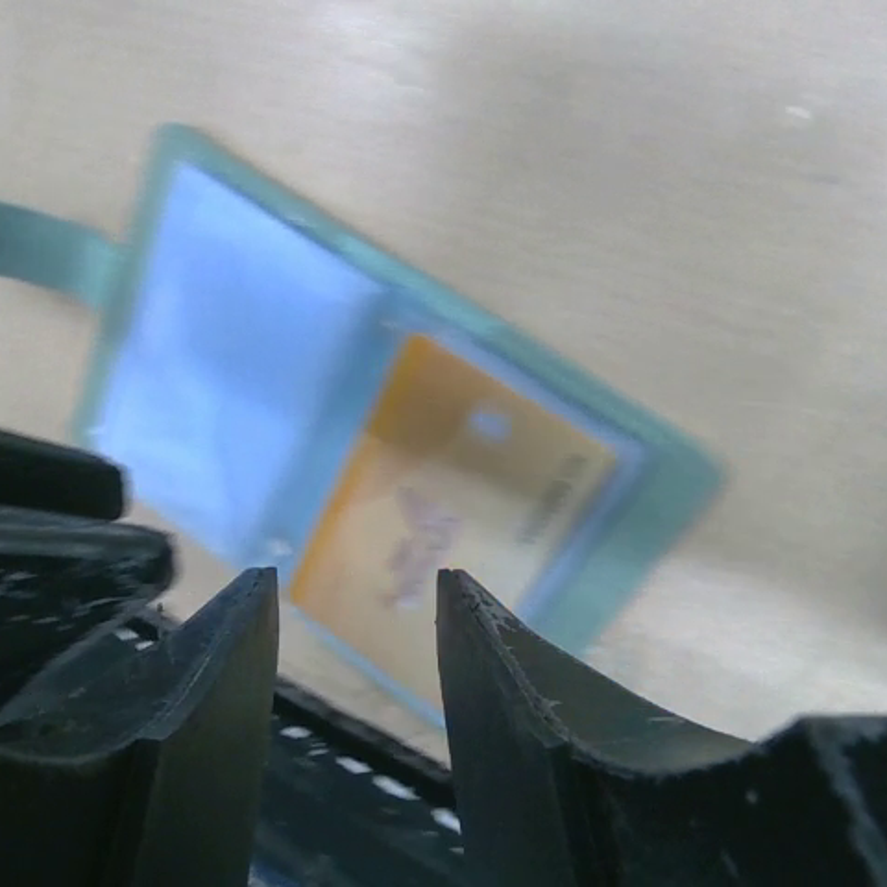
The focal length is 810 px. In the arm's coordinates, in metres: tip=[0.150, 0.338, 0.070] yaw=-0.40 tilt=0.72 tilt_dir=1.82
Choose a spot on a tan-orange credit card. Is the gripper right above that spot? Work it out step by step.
Tan-orange credit card: at (472, 479)
Going straight down, the gripper lands at: (469, 506)
Gap right in the picture ~ 0.000 m
Gap up in the picture ~ 0.008 m
Picture right, in the arm's axes = (cos(yaw), sin(yaw)) = (cos(-0.40), sin(-0.40)) = (0.921, -0.389)
Picture up, in the arm's axes = (-sin(yaw), cos(yaw)) = (0.389, 0.921)
Move = gap right * picture right + gap up * picture up = 0.000 * (0.921, -0.389) + 0.008 * (0.389, 0.921) = (0.003, 0.007) m
Goal = tip + move = (0.150, 0.338) + (0.003, 0.007) = (0.153, 0.345) m
Length of the move = sqrt(0.003**2 + 0.007**2) = 0.008 m
Lined up (within 0.02 m)? 0.008 < 0.02, so yes
